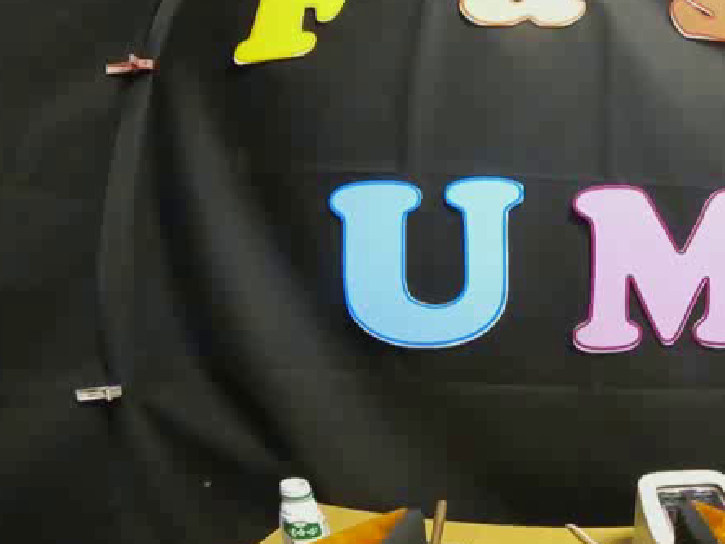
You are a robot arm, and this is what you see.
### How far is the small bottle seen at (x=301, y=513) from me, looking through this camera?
About 587 millimetres.

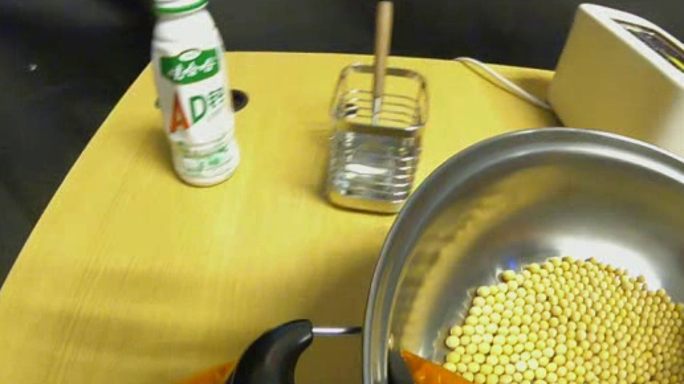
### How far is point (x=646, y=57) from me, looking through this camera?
About 324 millimetres.

